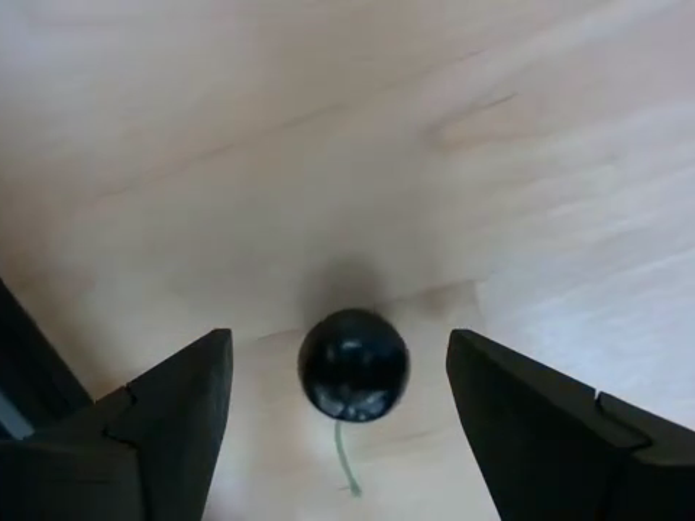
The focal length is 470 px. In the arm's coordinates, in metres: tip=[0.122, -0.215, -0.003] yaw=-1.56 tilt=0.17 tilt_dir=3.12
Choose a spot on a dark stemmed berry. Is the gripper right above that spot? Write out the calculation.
Dark stemmed berry: pixel (354, 366)
Where the gripper would land: (328, 347)
Offset right in the picture ≈ 0.005 m
Offset up in the picture ≈ -0.002 m
Picture right, in the arm's axes = (cos(yaw), sin(yaw)) = (cos(-1.56), sin(-1.56)) = (0.011, -1.000)
Picture up, in the arm's axes = (-sin(yaw), cos(yaw)) = (1.000, 0.011)
Move = offset right * picture right + offset up * picture up = 0.005 * (0.011, -1.000) + (-0.002) * (1.000, 0.011) = (-0.002, -0.005) m
New position = tip + move = (0.122, -0.215) + (-0.002, -0.005) = (0.120, -0.220) m
Distance to move = sqrt((-0.002)^2 + (-0.005)^2) = 0.005 m
Lined up (within 0.02 m)? 0.005 < 0.02, so yes
